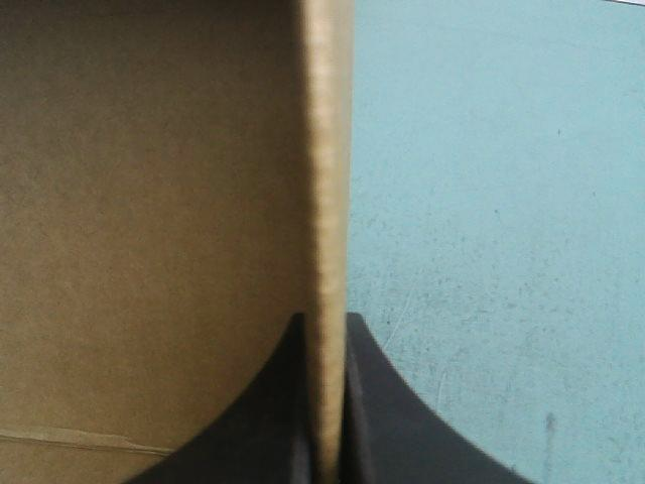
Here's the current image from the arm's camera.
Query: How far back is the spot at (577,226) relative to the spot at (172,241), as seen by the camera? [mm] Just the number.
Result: 204
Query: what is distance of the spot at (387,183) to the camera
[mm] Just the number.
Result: 386
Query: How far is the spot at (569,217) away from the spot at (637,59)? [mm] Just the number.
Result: 166
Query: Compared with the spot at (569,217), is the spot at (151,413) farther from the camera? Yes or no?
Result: no
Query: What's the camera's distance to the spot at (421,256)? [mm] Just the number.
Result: 365
